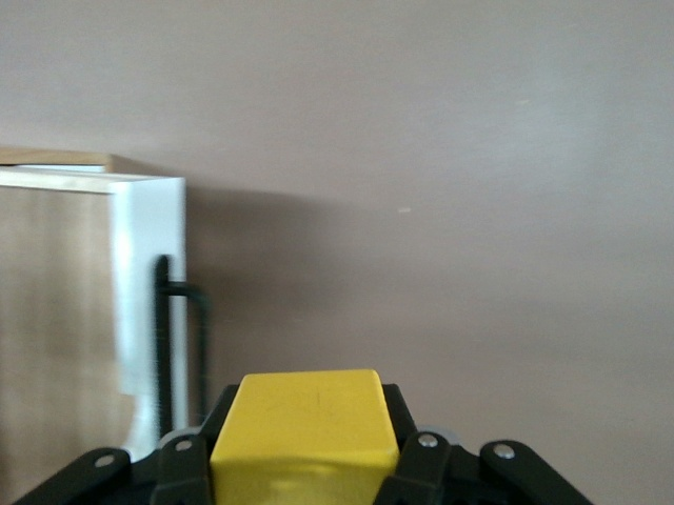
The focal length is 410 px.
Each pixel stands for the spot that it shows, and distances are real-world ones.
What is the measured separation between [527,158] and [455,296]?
15.5 cm

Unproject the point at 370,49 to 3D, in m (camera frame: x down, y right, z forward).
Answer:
(-0.195, 0.029, 0.387)

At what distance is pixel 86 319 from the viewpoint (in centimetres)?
31.9

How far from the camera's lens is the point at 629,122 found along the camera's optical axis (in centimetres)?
38.5

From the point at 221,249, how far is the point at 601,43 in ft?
1.376

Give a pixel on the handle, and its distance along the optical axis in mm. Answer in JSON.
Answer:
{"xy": [163, 337], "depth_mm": 268}

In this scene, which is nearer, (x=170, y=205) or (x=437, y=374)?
(x=170, y=205)

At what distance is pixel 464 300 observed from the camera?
43.2cm

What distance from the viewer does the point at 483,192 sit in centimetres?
40.7

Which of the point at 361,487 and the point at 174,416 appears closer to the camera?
the point at 361,487

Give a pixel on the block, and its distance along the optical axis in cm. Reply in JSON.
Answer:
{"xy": [300, 431], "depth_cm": 11.2}

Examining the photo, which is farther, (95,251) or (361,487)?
(95,251)

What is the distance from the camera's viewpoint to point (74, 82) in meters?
0.408

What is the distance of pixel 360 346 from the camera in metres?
0.451

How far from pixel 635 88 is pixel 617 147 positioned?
5.4 cm

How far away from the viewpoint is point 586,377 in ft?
1.446

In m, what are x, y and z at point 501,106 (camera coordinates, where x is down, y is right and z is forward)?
(-0.142, 0.156, 0.389)

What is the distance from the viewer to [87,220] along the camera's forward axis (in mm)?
301

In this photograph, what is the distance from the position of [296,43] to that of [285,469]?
38.6cm
